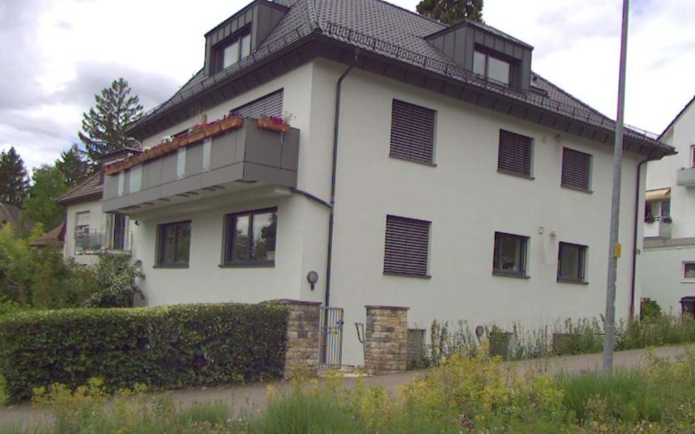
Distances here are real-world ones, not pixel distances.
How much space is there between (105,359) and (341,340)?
738 cm

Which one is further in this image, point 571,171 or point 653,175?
point 653,175

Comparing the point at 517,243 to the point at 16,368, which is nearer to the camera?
the point at 16,368

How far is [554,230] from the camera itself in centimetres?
2057

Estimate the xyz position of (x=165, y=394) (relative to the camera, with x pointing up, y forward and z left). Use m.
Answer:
(-2.27, 8.39, 2.42)

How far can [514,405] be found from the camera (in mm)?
6238

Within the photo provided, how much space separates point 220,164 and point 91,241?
17.9 m

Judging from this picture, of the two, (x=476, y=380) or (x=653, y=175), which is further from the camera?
(x=653, y=175)

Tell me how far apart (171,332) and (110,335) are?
35.0 inches

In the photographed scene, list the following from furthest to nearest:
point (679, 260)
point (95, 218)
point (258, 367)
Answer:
point (95, 218) > point (679, 260) > point (258, 367)

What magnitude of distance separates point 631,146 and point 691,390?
17.3m

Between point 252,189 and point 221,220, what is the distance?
2525 mm

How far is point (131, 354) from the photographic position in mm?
9005

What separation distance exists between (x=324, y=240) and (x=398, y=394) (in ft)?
31.5

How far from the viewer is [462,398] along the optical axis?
6882 millimetres

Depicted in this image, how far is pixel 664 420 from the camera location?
6.53 m

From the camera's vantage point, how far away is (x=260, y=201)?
16.3 metres

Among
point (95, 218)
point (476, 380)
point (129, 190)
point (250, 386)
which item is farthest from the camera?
point (95, 218)

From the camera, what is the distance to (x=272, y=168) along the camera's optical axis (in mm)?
14874

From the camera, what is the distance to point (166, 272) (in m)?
20.5

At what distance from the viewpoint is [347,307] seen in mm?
15535

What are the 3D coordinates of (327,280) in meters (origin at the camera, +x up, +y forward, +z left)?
(-1.43, 15.23, 0.50)

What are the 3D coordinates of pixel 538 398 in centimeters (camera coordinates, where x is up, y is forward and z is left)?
(-163, 620, -177)
